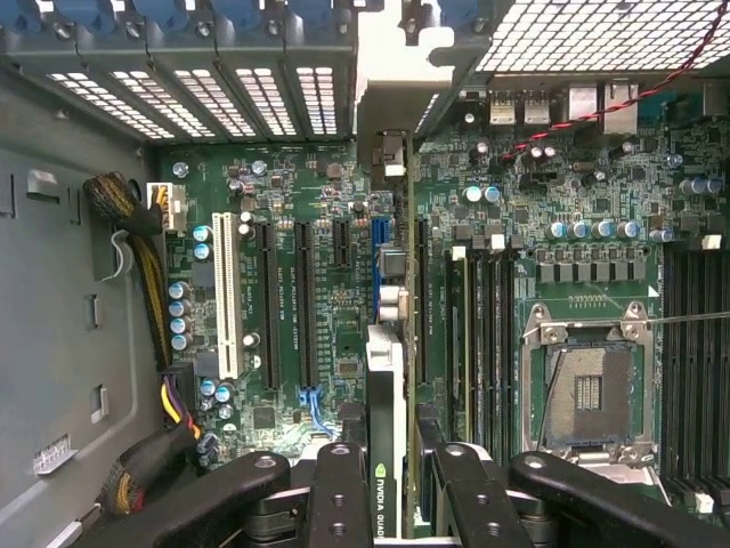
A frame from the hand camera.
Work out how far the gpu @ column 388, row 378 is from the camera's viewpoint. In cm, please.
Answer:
about 13.2cm
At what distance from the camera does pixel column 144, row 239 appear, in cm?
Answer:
about 21.1cm
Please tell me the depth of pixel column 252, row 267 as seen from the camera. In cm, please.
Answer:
about 24.1cm
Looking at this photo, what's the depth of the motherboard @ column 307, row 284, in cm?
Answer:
about 24.0cm
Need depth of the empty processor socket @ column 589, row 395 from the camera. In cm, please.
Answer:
about 25.2cm
